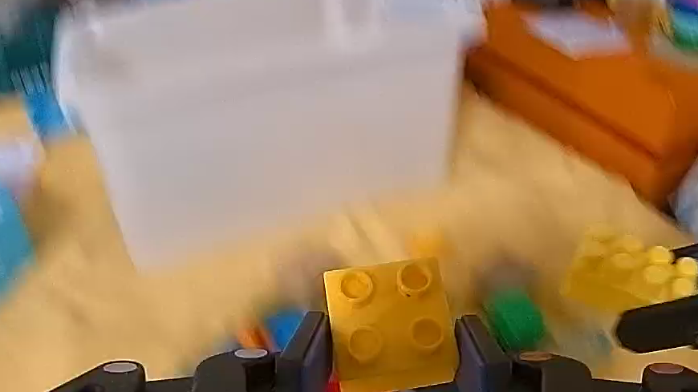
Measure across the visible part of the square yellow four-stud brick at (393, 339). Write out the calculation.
True size ~ 3.3 cm
Endpoints: (381, 264), (402, 391)
Size in pixels = sqrt((402 - 381)**2 + (391 - 264)**2) = 129 px
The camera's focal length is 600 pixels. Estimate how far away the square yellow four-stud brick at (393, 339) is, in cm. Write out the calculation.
Distance = focal length * true size / size in pixels = 600 * 3.3 / 129 = 15.3 cm
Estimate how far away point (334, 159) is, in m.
0.395
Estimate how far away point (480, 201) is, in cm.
44.0
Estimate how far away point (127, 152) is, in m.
0.317
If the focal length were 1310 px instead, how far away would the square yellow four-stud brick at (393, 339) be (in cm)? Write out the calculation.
Distance = focal length * true size / size in pixels = 1310 * 3.3 / 129 = 33.5 cm
